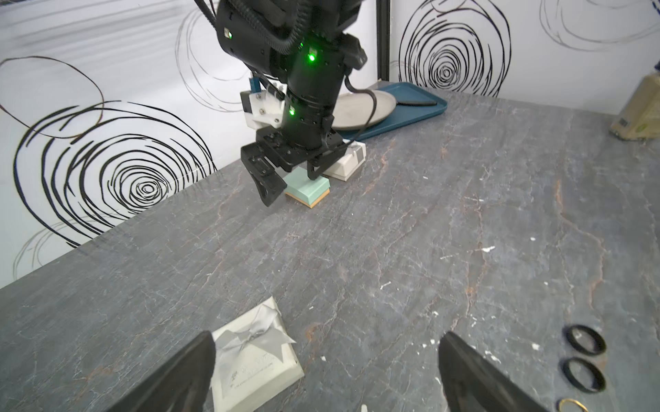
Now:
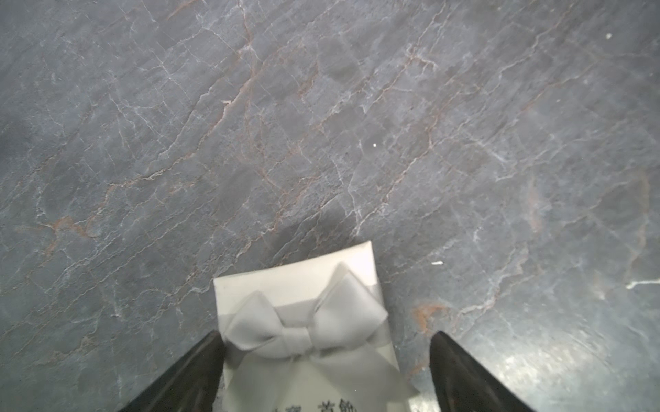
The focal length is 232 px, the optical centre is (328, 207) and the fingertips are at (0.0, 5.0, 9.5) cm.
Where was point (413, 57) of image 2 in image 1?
[290, 236]
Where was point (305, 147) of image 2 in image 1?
[248, 281]
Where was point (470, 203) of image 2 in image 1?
[320, 279]
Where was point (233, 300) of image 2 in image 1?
[217, 337]
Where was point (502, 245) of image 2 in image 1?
[334, 291]
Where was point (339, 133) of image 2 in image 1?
[263, 270]
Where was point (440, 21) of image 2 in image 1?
[298, 222]
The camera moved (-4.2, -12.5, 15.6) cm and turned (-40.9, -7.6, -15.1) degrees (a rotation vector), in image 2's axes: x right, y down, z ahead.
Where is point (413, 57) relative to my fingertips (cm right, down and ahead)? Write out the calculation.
Match in image 1: (290, 236)
Lens distortion: small
Without the rotation = (290, 236) rotated by (40.9, 7.6, 15.1) degrees = (336, 45)
Disparity in x = 336 - 413 = -77 px
Pixels from centre = 336 - 328 = 8 px
Depth = (focal length × move right - pixels from centre × move ahead) / disparity = (232 × (-4.2) - 8 × 15.6) / (-77) = (-974.4 - 124.8) / (-77) = -1099.2 / (-77) = 14.3 cm
Right of the camera ≈ 5.3 cm
Down from the camera ≈ -8.7 cm
Offset = (right, down, depth) - fingertips = (5.3, -8.7, 14.3) - (0.0, 5.0, 9.5) = (5.3, -13.7, 4.8) cm
Between the fingers? no
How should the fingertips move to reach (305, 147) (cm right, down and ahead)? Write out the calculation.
Match in image 1: (248, 281)
Lens distortion: small, but non-square pixels can throw off triangulation
Depth ≈ 14.7 cm
Right of the camera ≈ -1.5 cm
Down from the camera ≈ -3.5 cm
Offset = (right, down, depth) - fingertips = (-1.5, -3.5, 14.7) - (0.0, 5.0, 9.5) = (-1.5, -8.5, 5.2) cm
Between the fingers? no
